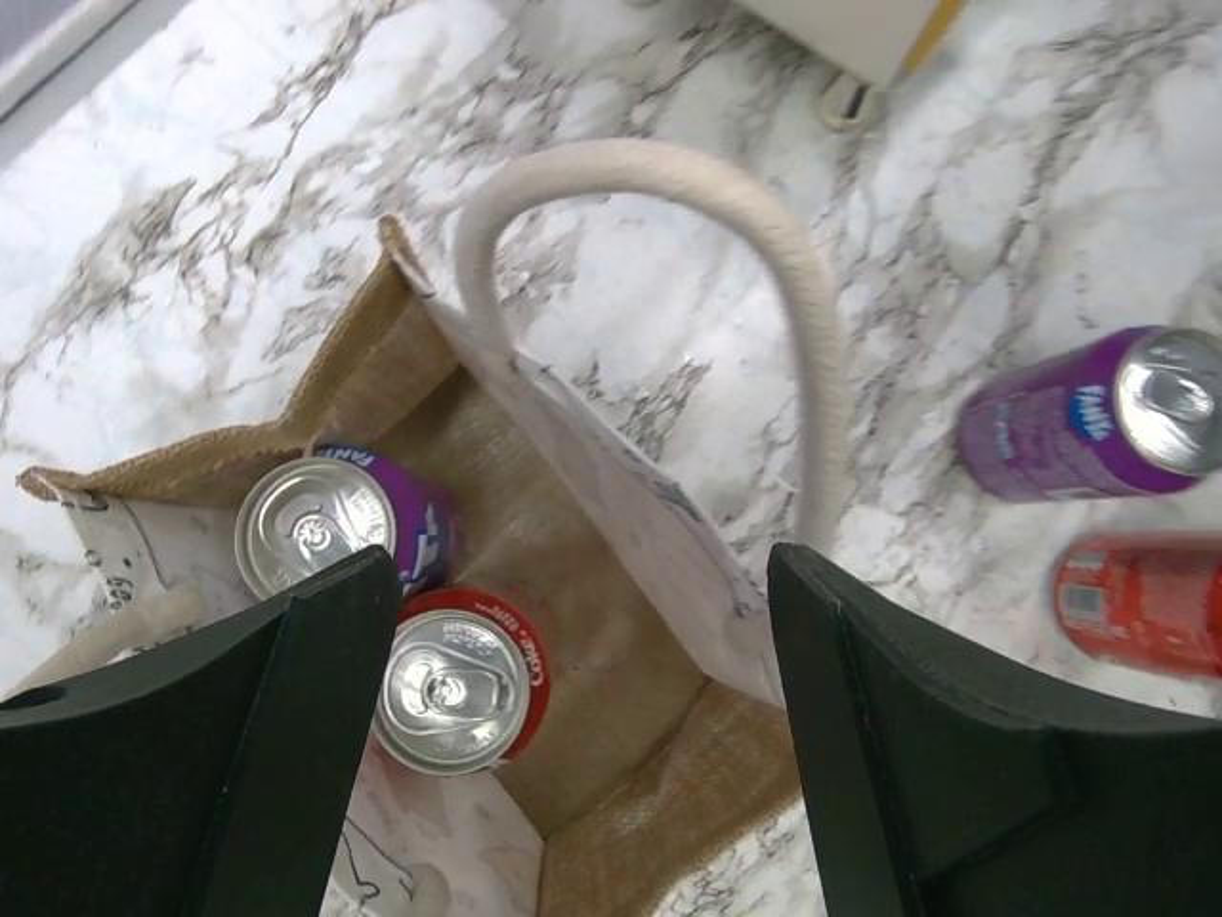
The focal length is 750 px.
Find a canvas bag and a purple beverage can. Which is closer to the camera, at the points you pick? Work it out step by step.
Canvas bag: pixel (659, 673), depth ≈ 35.9 cm
Purple beverage can: pixel (1114, 419), depth ≈ 26.7 cm
Compare the depths: 26.7 < 35.9
Closer: purple beverage can
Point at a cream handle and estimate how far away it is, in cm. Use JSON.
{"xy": [694, 180], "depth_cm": 12.7}
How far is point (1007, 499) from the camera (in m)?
0.363
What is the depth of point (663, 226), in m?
0.384
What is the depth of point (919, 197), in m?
0.390
